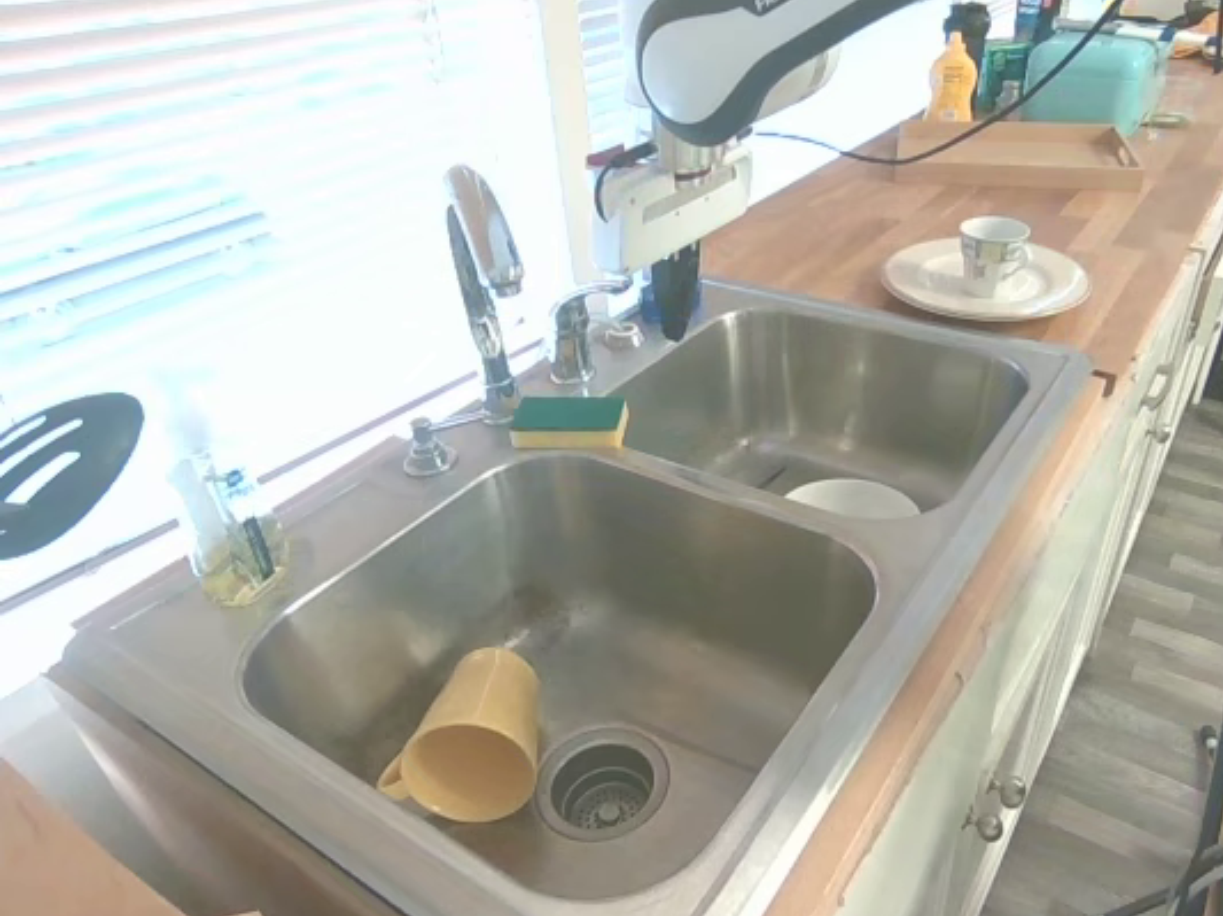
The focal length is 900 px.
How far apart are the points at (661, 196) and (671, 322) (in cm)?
13.7
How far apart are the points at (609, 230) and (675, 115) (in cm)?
14.1
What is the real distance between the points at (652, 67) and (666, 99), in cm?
2.2
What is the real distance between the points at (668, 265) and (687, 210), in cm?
5.2
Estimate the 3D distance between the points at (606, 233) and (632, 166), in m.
0.057
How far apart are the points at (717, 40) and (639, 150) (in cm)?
17.0
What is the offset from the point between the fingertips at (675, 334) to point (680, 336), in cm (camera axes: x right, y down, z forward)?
0.5, 0.4, -1.3
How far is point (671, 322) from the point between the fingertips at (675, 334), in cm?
2.0
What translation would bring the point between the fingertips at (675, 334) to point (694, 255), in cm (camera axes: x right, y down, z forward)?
2.0, -6.6, -4.2
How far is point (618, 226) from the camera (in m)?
0.721
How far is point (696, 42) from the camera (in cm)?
57.7
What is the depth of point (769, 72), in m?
0.575
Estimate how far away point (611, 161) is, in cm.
70.6
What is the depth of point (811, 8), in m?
0.546
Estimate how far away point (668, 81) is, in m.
0.595
